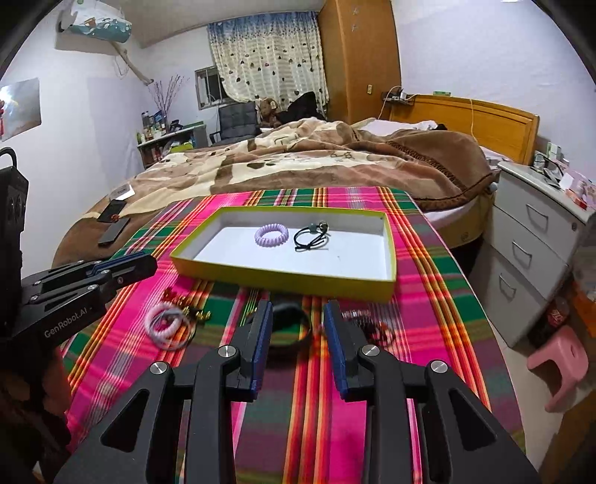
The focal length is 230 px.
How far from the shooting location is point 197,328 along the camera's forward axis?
22.0 cm

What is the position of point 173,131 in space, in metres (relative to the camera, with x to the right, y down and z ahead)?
(-1.423, -1.366, 2.106)

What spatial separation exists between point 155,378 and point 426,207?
2.410 feet

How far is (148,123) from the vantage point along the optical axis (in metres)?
2.01

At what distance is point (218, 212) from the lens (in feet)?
1.27

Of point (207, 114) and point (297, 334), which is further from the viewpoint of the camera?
point (207, 114)

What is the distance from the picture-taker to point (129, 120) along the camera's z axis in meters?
1.70

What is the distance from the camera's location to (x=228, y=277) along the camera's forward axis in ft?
0.87

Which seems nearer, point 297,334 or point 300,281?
point 297,334

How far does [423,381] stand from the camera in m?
0.06

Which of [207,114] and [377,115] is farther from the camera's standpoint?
[207,114]

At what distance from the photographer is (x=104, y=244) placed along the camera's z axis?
52.9 cm

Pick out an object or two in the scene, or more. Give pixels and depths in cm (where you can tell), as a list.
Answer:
- grey bead (313, 228): 34.9 cm
- black band bracelet (294, 327)
- lilac spiral coil hair tie (272, 234)

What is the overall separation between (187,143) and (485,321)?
263.9cm

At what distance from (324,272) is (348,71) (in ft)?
6.78

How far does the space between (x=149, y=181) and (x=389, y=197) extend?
3.384ft

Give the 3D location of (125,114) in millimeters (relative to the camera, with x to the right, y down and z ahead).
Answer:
(-1825, -1447, 1600)

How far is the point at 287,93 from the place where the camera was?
2.26 metres
